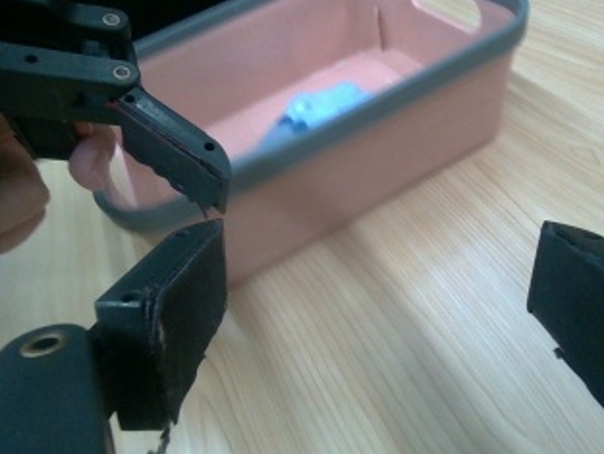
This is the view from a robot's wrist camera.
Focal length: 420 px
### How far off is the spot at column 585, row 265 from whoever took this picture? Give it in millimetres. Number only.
74

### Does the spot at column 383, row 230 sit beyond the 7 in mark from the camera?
Yes.

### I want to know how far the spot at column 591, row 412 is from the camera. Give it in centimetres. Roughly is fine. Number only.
17

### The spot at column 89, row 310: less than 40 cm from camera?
Yes.

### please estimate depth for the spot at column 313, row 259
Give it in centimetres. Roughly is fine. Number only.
27

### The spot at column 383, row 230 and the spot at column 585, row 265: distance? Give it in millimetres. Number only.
195

